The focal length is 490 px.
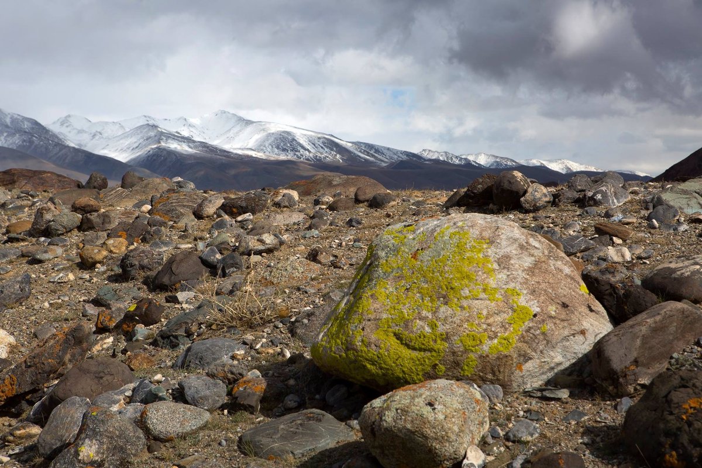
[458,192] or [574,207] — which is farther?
[458,192]

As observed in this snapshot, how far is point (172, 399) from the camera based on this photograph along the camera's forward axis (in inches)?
223

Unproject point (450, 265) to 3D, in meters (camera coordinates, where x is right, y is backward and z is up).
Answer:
(0.99, -4.83, -0.32)

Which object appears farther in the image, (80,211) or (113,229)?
(80,211)

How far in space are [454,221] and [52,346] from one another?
612 centimetres

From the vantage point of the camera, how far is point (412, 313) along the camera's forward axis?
4.68 meters

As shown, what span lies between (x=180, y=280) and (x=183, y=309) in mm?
1280

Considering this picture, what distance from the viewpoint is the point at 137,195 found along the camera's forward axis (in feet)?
69.7

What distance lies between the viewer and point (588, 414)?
156 inches

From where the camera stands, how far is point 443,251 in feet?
16.3

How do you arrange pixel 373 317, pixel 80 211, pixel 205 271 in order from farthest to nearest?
1. pixel 80 211
2. pixel 205 271
3. pixel 373 317

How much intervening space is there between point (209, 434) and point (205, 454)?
378mm

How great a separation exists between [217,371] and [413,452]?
3453 mm

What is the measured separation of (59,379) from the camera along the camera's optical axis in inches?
283

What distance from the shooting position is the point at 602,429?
3732 millimetres

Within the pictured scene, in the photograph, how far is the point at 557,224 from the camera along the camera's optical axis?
10.0 meters

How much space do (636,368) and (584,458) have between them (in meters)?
1.06

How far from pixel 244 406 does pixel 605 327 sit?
153 inches

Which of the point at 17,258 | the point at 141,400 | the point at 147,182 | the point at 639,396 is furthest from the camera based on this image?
the point at 147,182

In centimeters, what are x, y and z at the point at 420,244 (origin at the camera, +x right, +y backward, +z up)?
(73, -514, -11)

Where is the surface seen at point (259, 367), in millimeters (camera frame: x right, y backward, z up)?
(-1204, -6379, -1750)

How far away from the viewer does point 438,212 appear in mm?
12930
